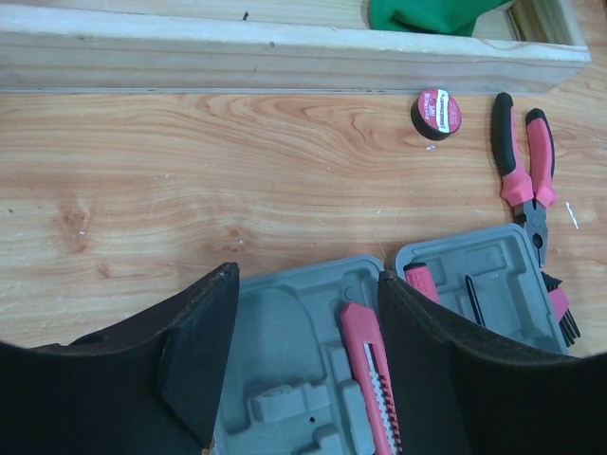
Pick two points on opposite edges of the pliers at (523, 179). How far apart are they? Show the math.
Actual size ≈ 4.5 cm
Opposite edges: (502, 182), (552, 177)
Size in the image = √((552 - 502)² + (182 - 177)²) = 50 px
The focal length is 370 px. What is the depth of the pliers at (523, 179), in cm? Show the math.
Distance = focal length · actual size / size in the image = 370 · 4.5 / 50 = 33.3 cm
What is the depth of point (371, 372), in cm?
22.6
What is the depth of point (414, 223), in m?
0.285
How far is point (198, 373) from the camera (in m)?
0.098
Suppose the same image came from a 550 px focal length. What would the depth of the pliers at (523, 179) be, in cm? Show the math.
Distance = focal length · actual size / size in the image = 550 · 4.5 / 50 = 49.5 cm
